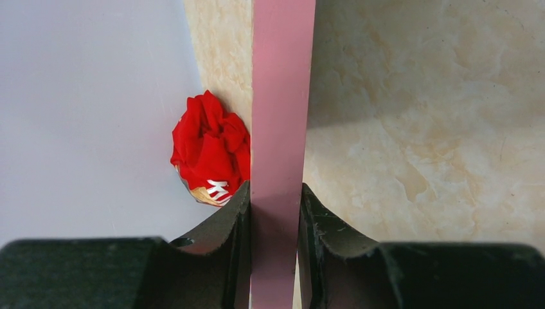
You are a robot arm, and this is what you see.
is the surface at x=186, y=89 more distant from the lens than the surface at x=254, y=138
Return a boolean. true
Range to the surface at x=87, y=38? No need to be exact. The camera sees the surface at x=87, y=38 at a depth of 548 mm.
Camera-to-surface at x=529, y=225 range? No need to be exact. The z-distance from the camera to the surface at x=529, y=225 is 215 mm.
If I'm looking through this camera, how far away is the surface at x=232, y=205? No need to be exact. The camera depth at the surface at x=232, y=205 is 110 mm.
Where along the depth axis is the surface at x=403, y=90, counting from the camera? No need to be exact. Along the camera's viewing axis, the surface at x=403, y=90 is 274 mm out.
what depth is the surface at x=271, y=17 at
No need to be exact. The image puts the surface at x=271, y=17 at a depth of 92 mm.
